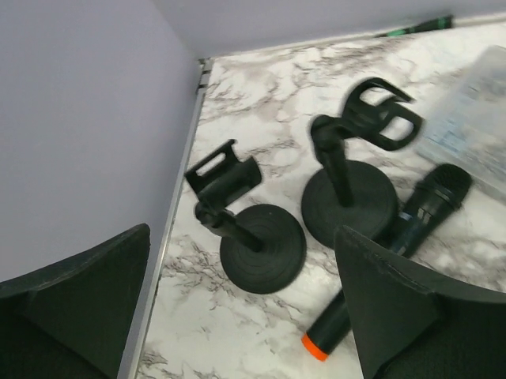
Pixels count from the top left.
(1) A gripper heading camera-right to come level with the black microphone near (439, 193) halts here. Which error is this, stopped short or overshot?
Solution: stopped short
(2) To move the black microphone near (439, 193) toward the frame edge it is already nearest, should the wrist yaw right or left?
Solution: left
